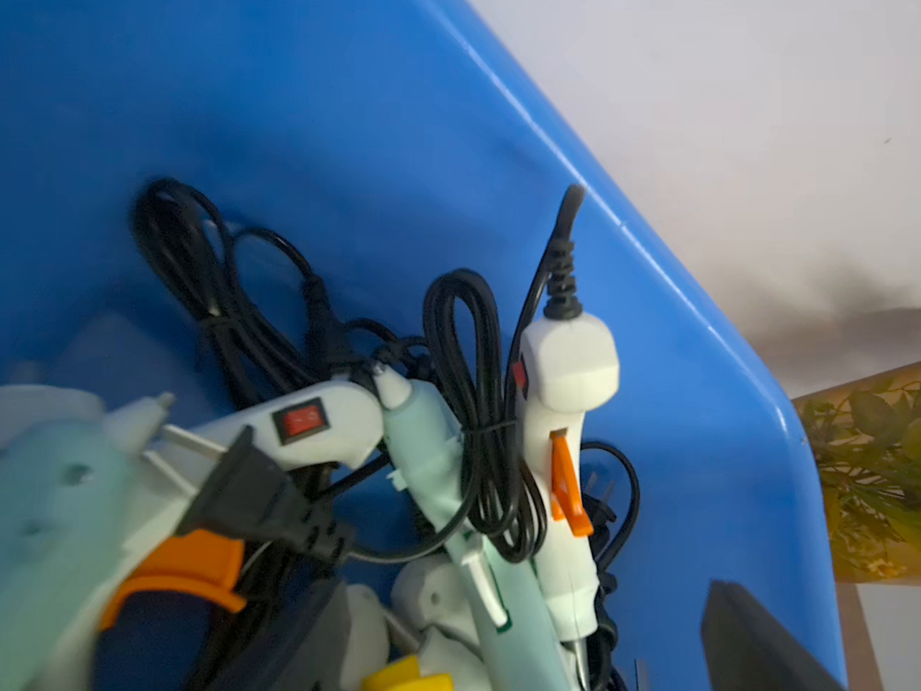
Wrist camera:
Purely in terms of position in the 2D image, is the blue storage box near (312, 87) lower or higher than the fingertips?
higher
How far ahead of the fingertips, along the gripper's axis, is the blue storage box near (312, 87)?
0.109 metres
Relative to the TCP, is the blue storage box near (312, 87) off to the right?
nope
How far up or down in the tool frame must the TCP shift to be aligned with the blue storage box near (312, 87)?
0.079 metres up
